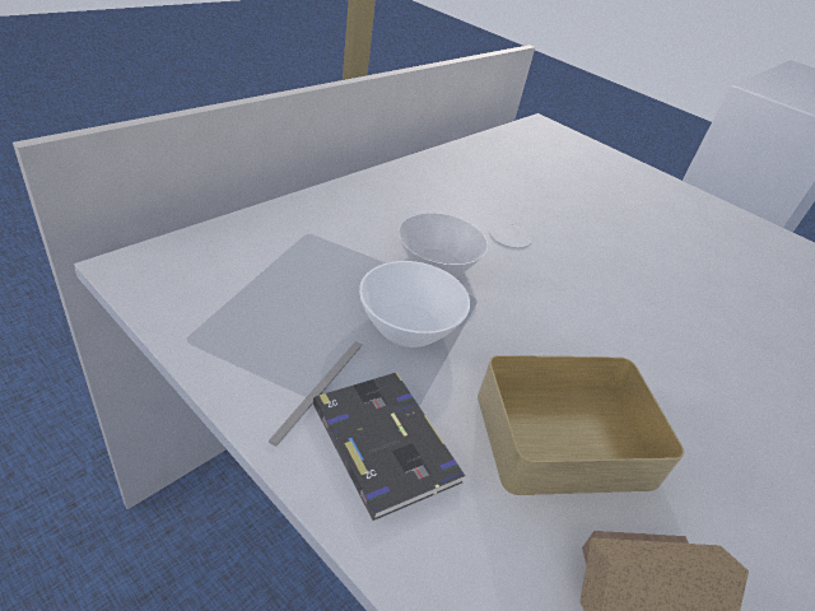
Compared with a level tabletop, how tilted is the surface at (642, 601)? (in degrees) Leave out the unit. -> 58
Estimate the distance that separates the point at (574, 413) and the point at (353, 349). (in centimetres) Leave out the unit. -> 34.0
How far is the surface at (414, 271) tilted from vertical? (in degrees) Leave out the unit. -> 22
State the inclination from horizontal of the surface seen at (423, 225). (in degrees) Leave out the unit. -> 62
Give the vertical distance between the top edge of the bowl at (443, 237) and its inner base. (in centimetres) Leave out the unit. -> 6.0
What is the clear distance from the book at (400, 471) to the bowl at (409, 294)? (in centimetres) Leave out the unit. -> 5.2
